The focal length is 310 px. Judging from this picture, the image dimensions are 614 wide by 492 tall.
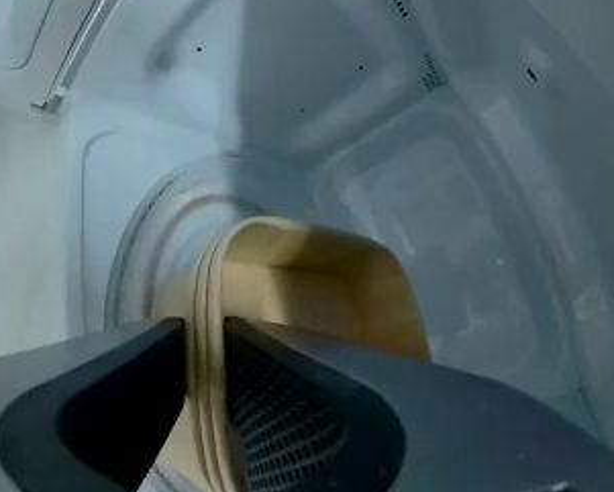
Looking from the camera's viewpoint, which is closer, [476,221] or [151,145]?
[151,145]

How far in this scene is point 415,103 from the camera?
279 millimetres

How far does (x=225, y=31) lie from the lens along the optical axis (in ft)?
0.521

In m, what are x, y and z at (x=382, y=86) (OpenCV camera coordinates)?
(0.074, -0.136, 0.257)

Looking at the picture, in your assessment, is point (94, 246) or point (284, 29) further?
point (284, 29)

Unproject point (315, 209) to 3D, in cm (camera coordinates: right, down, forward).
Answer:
(0.9, -3.9, 33.8)

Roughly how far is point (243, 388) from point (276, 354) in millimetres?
27

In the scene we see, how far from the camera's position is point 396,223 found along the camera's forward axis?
0.331m

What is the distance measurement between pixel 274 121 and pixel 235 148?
4.6 centimetres

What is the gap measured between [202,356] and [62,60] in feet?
0.568

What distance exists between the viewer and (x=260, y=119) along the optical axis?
25.1 cm

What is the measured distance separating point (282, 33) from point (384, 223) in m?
0.219

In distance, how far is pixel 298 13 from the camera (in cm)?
16.2

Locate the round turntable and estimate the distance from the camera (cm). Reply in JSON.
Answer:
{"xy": [176, 225], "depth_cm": 18.1}

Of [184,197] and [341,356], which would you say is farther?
[184,197]

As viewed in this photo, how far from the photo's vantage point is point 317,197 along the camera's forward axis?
1.130ft

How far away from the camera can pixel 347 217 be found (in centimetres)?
34.7

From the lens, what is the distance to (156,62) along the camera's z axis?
143 mm
